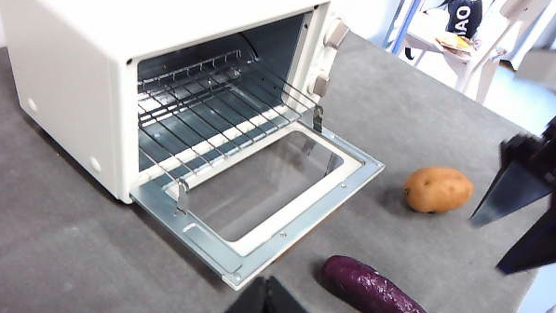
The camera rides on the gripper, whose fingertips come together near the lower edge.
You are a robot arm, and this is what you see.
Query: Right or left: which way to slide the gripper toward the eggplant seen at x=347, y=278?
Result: right
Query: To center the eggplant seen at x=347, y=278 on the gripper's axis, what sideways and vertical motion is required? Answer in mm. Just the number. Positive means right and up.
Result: (85, -156)
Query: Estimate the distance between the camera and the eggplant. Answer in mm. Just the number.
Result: 442
